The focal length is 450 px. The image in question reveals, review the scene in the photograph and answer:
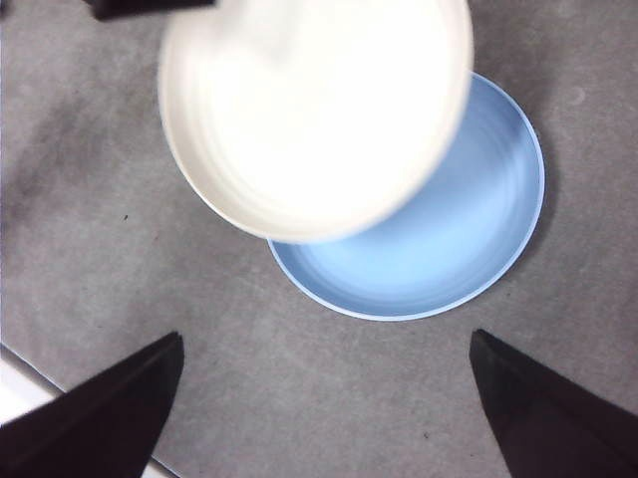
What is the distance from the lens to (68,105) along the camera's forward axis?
483 mm

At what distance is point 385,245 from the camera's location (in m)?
0.329

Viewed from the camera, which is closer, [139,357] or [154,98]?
[139,357]

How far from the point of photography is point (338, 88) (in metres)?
0.270

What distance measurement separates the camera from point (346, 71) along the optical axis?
0.876 feet

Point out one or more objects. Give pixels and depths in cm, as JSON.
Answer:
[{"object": "desk", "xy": [329, 398], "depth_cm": 31.0}, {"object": "blue plate", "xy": [449, 234], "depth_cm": 31.7}, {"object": "white plate", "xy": [314, 115], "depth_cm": 27.6}]

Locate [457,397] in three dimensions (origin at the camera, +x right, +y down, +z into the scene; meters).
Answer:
(0.083, 0.102, 0.288)

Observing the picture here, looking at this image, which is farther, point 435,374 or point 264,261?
point 264,261

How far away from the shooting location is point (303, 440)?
0.307 m

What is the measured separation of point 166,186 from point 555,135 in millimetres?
322

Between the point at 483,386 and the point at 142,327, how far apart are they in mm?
324

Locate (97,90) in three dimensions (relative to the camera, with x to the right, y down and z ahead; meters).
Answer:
(-0.243, -0.156, 0.477)

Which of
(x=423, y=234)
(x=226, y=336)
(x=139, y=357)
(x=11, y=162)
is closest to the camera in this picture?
(x=139, y=357)

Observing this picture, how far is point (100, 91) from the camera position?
475 mm

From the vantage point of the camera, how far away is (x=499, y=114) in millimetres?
319

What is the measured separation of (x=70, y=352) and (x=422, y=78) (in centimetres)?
35.4

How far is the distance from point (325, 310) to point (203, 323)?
0.329 feet

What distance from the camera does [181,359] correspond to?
123 mm
